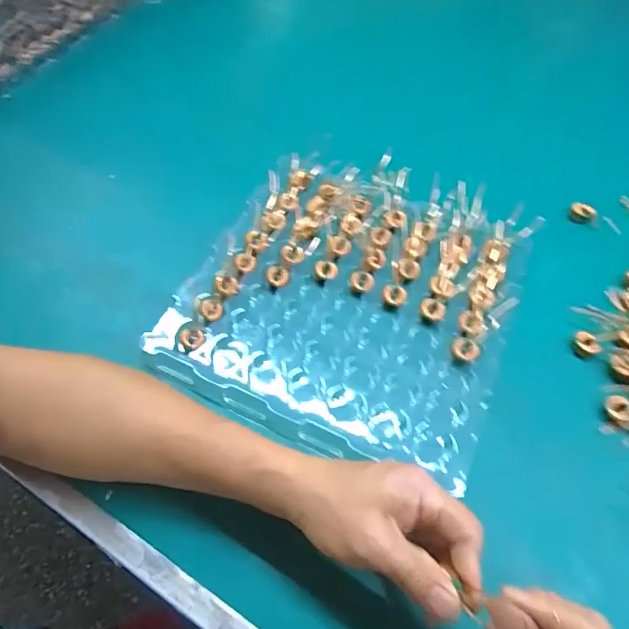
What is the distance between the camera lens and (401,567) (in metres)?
0.261

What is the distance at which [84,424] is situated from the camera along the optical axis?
11.79 inches

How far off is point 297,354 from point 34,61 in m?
0.578

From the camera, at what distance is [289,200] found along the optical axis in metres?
0.498

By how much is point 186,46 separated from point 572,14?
2.324 feet

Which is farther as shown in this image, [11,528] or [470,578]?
[11,528]

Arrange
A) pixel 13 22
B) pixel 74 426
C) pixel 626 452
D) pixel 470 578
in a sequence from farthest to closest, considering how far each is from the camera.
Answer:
1. pixel 13 22
2. pixel 626 452
3. pixel 74 426
4. pixel 470 578

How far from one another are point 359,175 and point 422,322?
181 millimetres

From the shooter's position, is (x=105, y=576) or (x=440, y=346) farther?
(x=105, y=576)

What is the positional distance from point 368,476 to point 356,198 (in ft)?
1.006

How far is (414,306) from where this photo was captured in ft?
1.430

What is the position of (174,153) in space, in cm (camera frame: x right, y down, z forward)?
(-24.5, -27.7, 78.7)

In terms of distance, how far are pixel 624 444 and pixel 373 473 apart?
0.757 ft

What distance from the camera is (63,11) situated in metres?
0.651

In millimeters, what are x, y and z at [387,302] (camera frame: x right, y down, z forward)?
(68, -10, 436)

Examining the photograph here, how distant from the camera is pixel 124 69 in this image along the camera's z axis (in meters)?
0.708

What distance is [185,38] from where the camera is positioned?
74.8cm

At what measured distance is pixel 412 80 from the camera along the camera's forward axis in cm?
96.1

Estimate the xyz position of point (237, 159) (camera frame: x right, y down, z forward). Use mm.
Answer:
(-145, -285, 846)

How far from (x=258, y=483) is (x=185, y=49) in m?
0.729

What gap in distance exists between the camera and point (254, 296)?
435 millimetres

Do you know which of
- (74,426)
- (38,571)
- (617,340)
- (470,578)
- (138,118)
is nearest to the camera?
(470,578)
